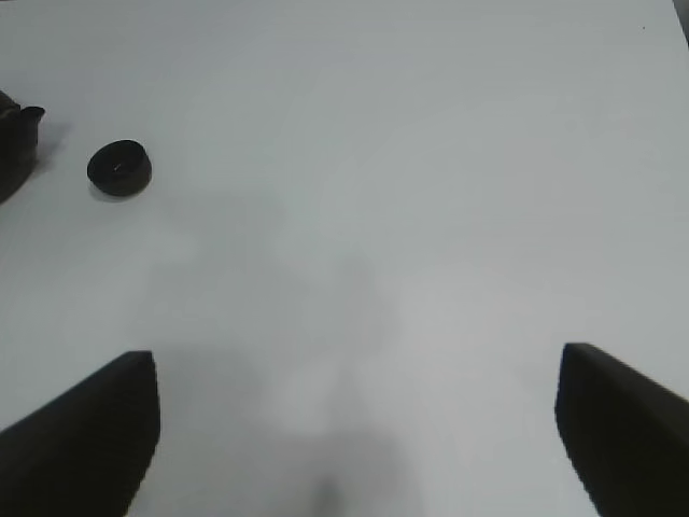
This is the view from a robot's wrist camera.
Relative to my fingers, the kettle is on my left.
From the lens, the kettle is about 16.0 inches away.
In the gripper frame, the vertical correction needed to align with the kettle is 0.4 inches up.
